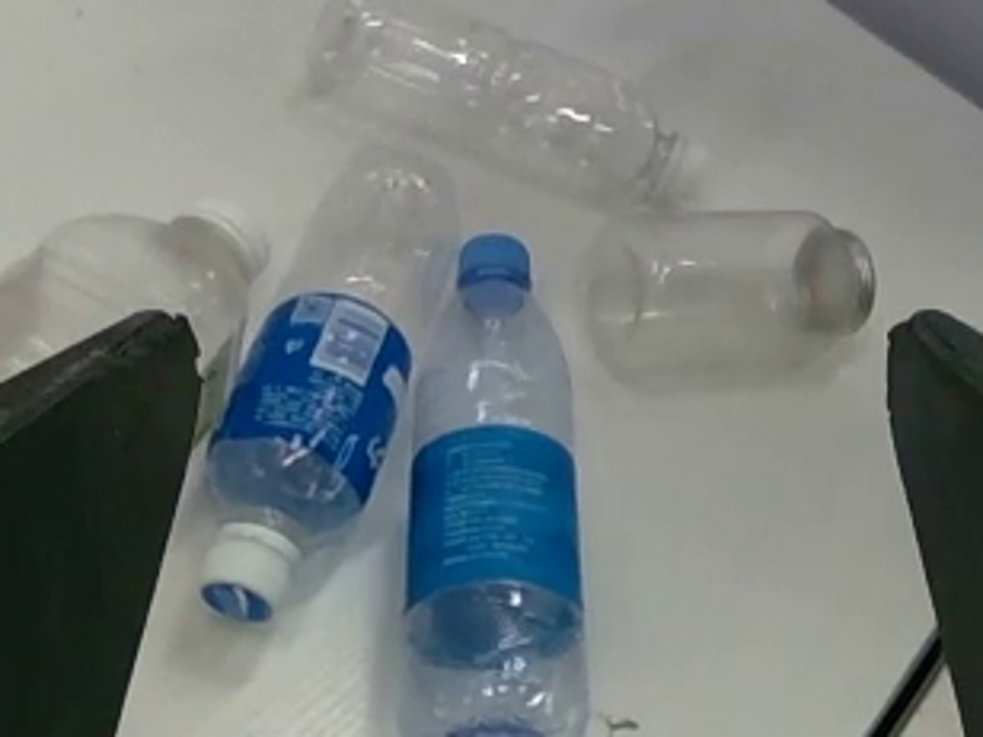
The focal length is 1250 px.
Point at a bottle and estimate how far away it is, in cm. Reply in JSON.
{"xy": [493, 566], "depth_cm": 41.6}
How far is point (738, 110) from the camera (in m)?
0.757
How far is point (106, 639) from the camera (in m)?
0.119
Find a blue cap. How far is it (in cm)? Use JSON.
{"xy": [493, 260], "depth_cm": 54.4}
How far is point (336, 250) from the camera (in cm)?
50.7
